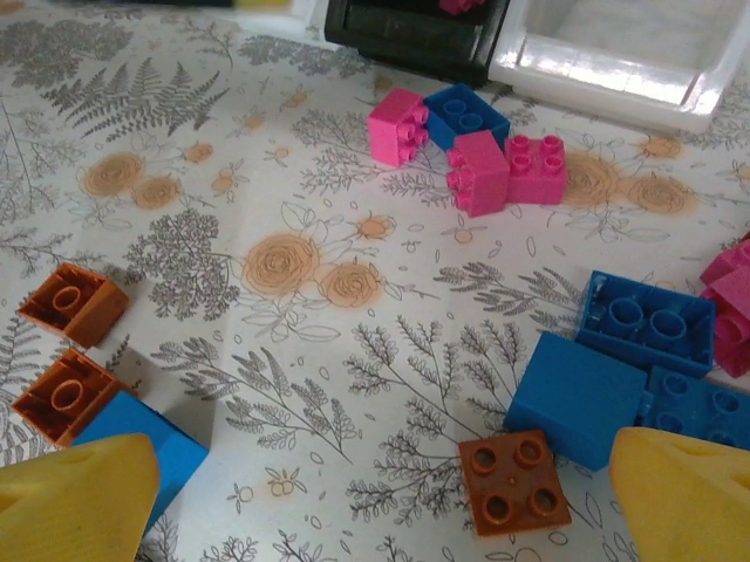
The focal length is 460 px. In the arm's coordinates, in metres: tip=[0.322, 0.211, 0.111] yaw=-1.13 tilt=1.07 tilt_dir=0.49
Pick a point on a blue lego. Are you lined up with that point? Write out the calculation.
Blue lego: at (580, 399)
Spot straight below the gripper: (407, 526)
Offset right in the picture ≈ 0.063 m
Offset up in the picture ≈ 0.033 m
Picture right, in the arm's axes = (cos(yaw), sin(yaw)) = (cos(-1.13), sin(-1.13)) = (0.427, -0.904)
Picture up, in the arm's axes = (-sin(yaw), cos(yaw)) = (0.904, 0.427)
Move = offset right · picture right + offset up · picture up = 0.063 · (0.427, -0.904) + 0.033 · (0.904, 0.427) = (0.057, -0.043) m
New position = tip + move = (0.322, 0.211) + (0.057, -0.043) = (0.379, 0.168) m
Length of the move = √(0.057² + (-0.043)²) = 0.071 m
Lined up (within 0.02 m)? 0.071 ≥ 0.02, so no
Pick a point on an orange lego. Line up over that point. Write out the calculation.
Orange lego: at (515, 480)
Spot straight below the gripper: (407, 526)
Offset right in the picture ≈ 0.038 m
Offset up in the picture ≈ 0.011 m
Picture right, in the arm's axes = (cos(yaw), sin(yaw)) = (cos(-1.13), sin(-1.13)) = (0.427, -0.904)
Picture up, in the arm's axes = (-sin(yaw), cos(yaw)) = (0.904, 0.427)
Move = offset right · picture right + offset up · picture up = 0.038 · (0.427, -0.904) + 0.011 · (0.904, 0.427) = (0.026, -0.030) m
New position = tip + move = (0.322, 0.211) + (0.026, -0.030) = (0.348, 0.181) m
Length of the move = √(0.026² + (-0.030)²) = 0.040 m
Lined up before the move (within 0.02 m)? 0.040 ≥ 0.02, so no
